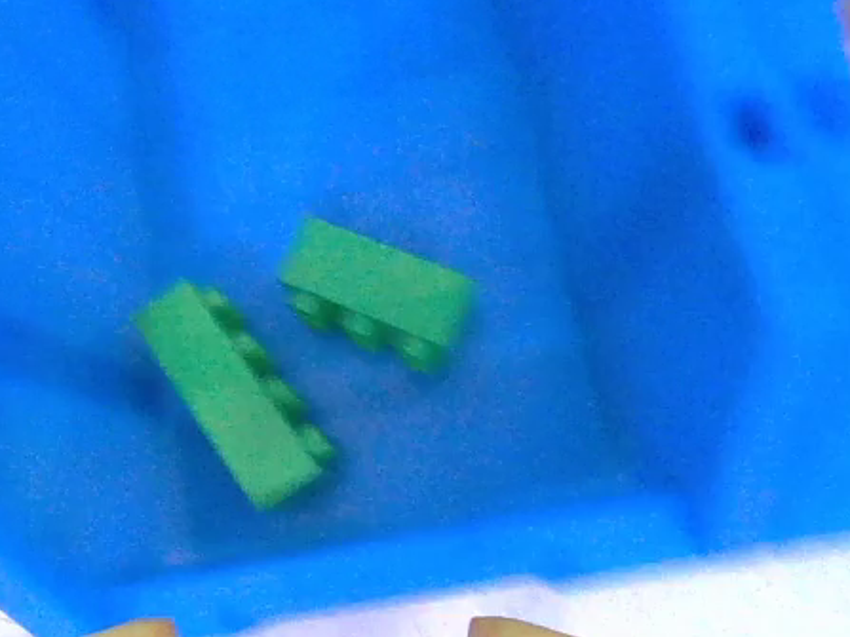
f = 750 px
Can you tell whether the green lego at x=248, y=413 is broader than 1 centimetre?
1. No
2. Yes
2
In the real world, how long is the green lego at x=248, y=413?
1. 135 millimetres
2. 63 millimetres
2
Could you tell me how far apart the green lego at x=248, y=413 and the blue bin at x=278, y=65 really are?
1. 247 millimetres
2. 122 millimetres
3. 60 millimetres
2
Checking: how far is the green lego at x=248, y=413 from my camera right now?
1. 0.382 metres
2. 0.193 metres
2
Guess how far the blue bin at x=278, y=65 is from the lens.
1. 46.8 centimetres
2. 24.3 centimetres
2
